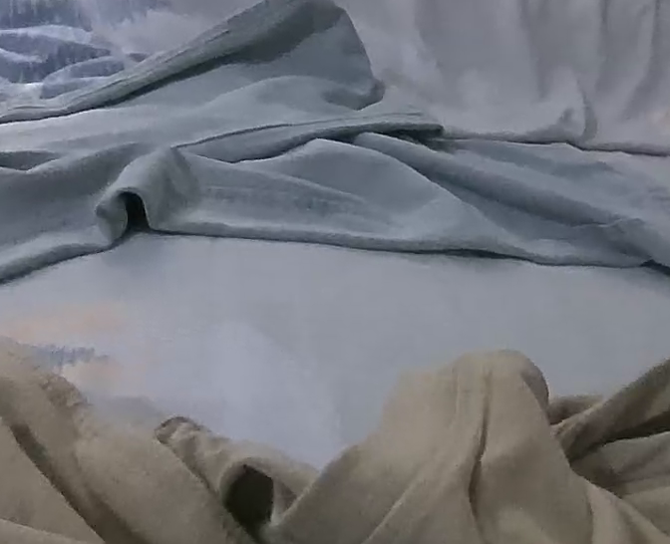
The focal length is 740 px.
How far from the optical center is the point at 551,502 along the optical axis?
13.9 cm

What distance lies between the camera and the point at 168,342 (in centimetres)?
29.0

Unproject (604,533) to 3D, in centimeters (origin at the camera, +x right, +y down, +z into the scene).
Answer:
(5.2, 4.8, 13.0)

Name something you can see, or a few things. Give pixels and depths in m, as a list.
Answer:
- blue shirt [89,183]: 0.392 m
- light-blue bedsheet [188,313]: 0.312 m

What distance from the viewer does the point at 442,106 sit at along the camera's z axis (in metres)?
0.71

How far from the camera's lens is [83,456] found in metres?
0.17

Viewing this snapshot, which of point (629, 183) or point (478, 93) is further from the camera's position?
point (478, 93)

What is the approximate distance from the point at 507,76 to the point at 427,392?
2.304 ft

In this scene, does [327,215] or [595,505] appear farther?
[327,215]

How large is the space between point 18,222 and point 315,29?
1.150ft

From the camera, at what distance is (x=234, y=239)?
0.38 m

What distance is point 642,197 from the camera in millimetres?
544

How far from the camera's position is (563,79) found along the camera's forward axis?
815 millimetres

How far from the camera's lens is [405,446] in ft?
0.48

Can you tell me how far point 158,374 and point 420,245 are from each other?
17.1cm

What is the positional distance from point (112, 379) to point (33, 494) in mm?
106

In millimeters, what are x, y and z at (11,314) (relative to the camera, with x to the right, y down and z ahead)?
(-139, 13, 301)
